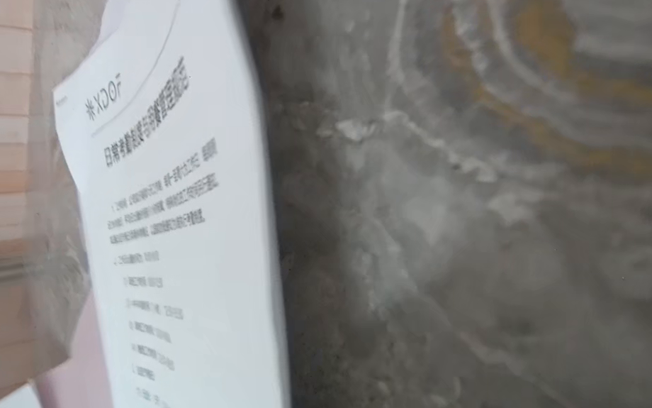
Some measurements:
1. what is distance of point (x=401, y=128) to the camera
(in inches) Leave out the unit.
3.1
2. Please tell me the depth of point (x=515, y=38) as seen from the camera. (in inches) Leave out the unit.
2.5
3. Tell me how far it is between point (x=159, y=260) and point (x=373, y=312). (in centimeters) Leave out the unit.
9.1
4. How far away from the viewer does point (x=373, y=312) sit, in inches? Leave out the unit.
3.5
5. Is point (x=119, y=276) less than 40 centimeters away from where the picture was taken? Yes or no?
Yes
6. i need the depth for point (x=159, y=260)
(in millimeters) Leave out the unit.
153
